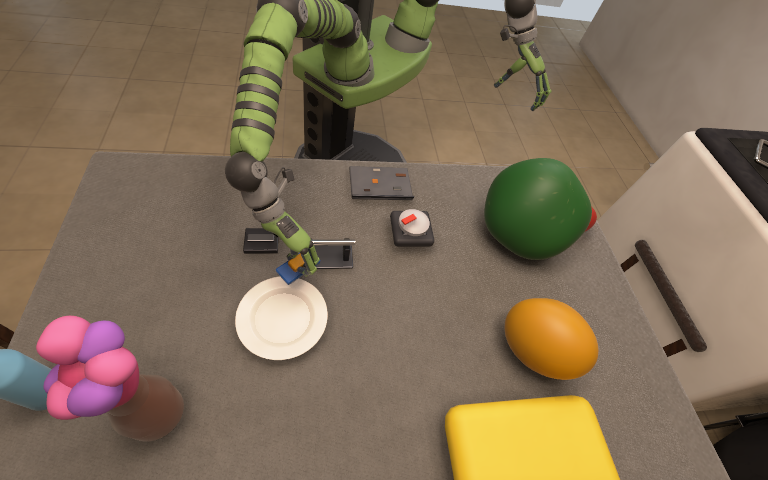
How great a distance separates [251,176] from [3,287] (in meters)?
1.691

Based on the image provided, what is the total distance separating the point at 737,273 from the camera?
4.372ft

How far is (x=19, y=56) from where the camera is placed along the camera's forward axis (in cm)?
246.3

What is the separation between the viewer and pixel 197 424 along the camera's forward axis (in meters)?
0.806

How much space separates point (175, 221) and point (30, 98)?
6.823ft

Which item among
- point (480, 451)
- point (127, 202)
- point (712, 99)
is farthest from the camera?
point (712, 99)

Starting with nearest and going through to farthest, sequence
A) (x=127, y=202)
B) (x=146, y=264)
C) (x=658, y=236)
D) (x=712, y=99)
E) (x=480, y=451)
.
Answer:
(x=480, y=451), (x=146, y=264), (x=127, y=202), (x=658, y=236), (x=712, y=99)

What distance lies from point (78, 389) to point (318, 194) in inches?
31.38

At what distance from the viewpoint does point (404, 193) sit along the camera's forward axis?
1248 millimetres

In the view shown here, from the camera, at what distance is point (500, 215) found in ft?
3.528

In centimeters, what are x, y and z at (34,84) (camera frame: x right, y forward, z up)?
(-212.2, 234.5, 94.4)

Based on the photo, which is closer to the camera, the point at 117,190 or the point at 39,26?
the point at 117,190

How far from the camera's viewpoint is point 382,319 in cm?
100.3

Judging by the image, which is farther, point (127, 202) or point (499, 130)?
point (499, 130)

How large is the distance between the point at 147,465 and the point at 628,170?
3142 mm

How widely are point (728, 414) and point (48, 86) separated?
4.112 meters

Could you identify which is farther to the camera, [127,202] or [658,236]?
[658,236]

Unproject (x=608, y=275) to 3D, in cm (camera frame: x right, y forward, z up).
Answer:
(69.9, 120.3, -11.1)

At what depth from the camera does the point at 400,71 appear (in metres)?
1.417

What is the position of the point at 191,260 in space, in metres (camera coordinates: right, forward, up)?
(-0.505, 1.013, -0.054)

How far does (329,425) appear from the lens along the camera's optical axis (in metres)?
0.844

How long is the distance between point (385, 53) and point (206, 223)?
3.005 feet

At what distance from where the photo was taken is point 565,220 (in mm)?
1023
